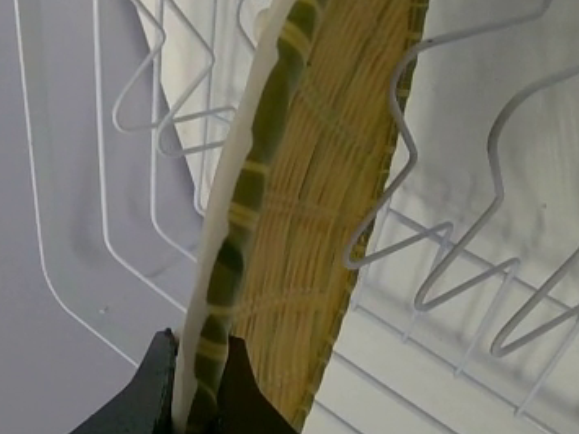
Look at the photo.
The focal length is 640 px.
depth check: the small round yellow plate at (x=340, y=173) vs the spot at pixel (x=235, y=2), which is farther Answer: spot at pixel (x=235, y=2)
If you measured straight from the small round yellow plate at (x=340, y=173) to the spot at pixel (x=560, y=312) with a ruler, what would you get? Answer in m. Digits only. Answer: 0.142
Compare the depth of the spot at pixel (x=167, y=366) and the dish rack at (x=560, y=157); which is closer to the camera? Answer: spot at pixel (x=167, y=366)
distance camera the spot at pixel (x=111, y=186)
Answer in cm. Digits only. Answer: 36.6
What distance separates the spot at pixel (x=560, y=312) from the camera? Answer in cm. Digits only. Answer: 27.3
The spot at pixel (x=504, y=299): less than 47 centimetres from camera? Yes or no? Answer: Yes
